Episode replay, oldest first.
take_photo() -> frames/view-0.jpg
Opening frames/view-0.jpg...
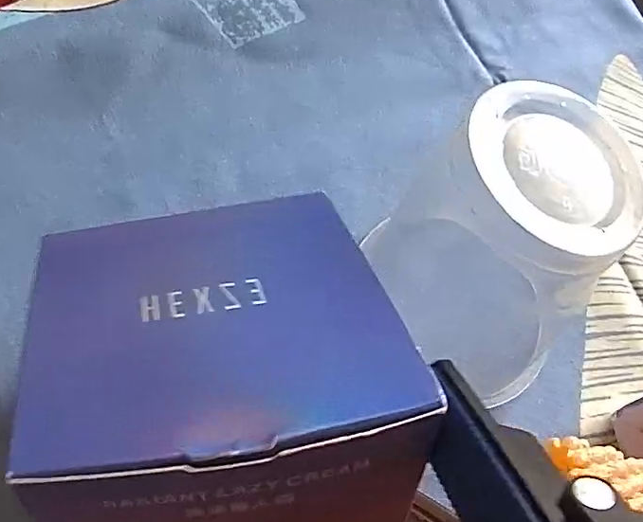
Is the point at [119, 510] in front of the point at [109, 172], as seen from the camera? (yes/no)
Yes
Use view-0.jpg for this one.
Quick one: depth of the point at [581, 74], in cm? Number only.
27.3
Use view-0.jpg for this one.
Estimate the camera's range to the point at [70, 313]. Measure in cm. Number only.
11.1
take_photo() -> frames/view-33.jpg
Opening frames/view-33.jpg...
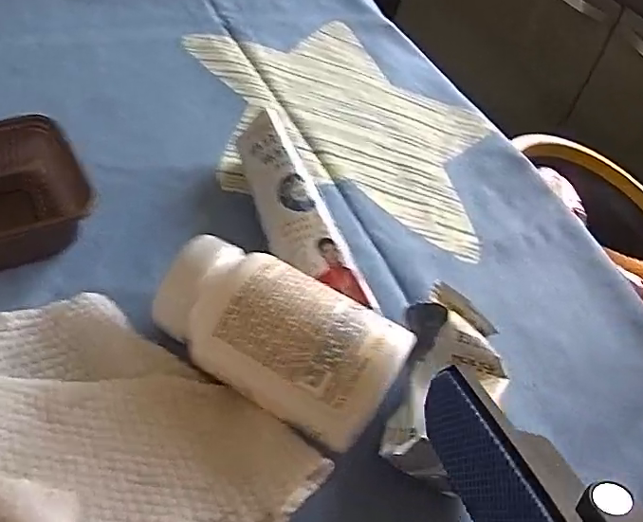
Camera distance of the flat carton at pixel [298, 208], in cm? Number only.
25.1
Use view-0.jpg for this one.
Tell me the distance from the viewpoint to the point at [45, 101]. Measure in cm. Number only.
20.1
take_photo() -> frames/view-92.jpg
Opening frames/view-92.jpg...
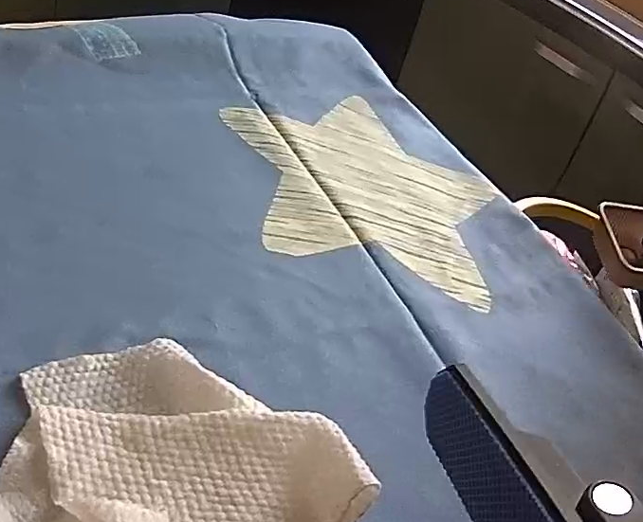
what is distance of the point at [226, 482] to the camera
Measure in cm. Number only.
19.9
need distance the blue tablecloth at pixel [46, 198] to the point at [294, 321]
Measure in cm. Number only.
14.9
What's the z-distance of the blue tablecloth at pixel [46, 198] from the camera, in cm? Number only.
29.0
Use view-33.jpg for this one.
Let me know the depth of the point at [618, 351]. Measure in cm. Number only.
29.4
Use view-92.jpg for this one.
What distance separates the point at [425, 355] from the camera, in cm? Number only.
29.5
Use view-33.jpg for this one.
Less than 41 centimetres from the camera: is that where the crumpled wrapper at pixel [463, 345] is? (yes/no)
Yes
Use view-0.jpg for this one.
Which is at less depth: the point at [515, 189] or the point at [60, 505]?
point at [60, 505]
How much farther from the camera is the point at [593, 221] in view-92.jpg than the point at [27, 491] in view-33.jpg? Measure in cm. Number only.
43.7
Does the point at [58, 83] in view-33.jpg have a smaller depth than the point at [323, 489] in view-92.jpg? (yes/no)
No
